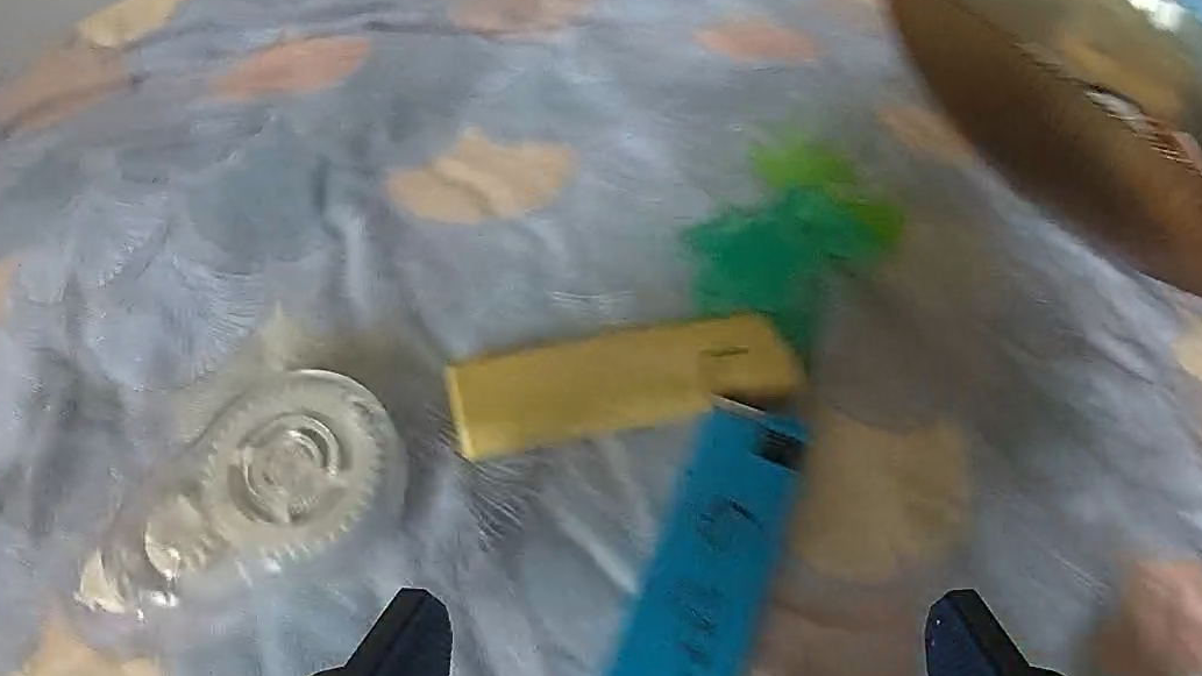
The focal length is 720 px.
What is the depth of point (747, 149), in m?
0.23
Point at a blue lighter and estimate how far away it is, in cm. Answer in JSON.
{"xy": [682, 655], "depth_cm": 13.0}
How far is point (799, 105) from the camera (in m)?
0.25
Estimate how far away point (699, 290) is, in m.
0.17
